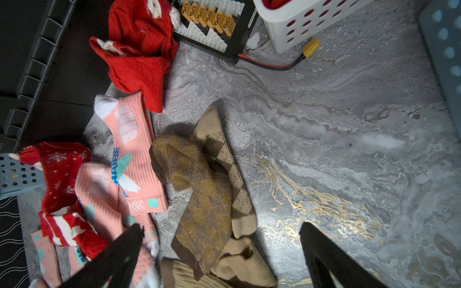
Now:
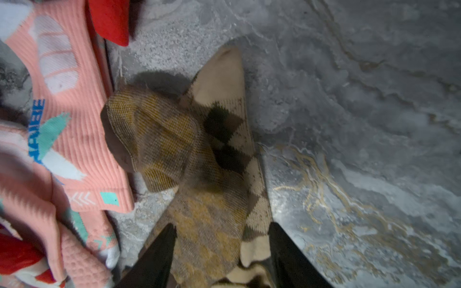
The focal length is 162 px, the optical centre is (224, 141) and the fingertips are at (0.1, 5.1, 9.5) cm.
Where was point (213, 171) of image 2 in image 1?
[207, 172]
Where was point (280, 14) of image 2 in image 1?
[237, 85]
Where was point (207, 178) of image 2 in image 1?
[204, 177]
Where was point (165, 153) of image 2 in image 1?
[182, 166]
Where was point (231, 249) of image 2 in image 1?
[224, 223]
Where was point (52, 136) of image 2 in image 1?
[123, 166]
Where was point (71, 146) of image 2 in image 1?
[133, 171]
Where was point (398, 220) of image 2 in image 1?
[328, 194]
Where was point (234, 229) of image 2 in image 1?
[224, 209]
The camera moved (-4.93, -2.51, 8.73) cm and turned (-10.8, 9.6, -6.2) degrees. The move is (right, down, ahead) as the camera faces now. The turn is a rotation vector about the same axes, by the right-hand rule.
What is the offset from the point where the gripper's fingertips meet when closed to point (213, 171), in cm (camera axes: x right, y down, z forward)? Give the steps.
Same point in image 1: (207, 172)
Lens distortion: small
With the camera's turn undone = (207, 172) rotated by (10.8, -9.6, 6.2) degrees = (178, 138)
Parallax in x = 178 − 213 = -35 px
Pixels from centre = 178 − 224 = -46 px
Depth = (focal length × move right − pixels from centre × move ahead) / parallax = (162 × (-4.93) − (-46) × 8.73) / (-35) = (-798.66 − (-401.58)) / (-35) = -397.08 / (-35) = 11.3 cm
Right of the camera ≈ -0.7 cm
Down from the camera ≈ 1.9 cm
From the fingertips = (right, down, depth) − fingertips = (-0.7, 1.9, 11.3) − (0.1, 5.1, 9.5) = (-0.8, -3.2, 1.8) cm
Would closing now pinch that exact spot? no
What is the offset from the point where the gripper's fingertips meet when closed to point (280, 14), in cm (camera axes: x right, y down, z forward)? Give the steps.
Same point in image 1: (237, 85)
Lens distortion: small
With the camera's turn undone = (237, 85) rotated by (10.8, -9.6, 6.2) degrees = (218, 49)
Parallax in x = 218 − 280 = -62 px
Pixels from centre = 218 − 224 = -6 px
Depth = (focal length × move right − pixels from centre × move ahead) / parallax = (162 × (-4.93) − (-6) × 8.73) / (-62) = (-798.66 − (-52.38)) / (-62) = -746.28 / (-62) = 12.0 cm
Right of the camera ≈ 4.2 cm
Down from the camera ≈ -8.8 cm
From the fingertips = (right, down, depth) − fingertips = (4.2, -8.8, 12.0) − (0.1, 5.1, 9.5) = (4.1, -13.9, 2.5) cm
Would closing now pinch that exact spot? no
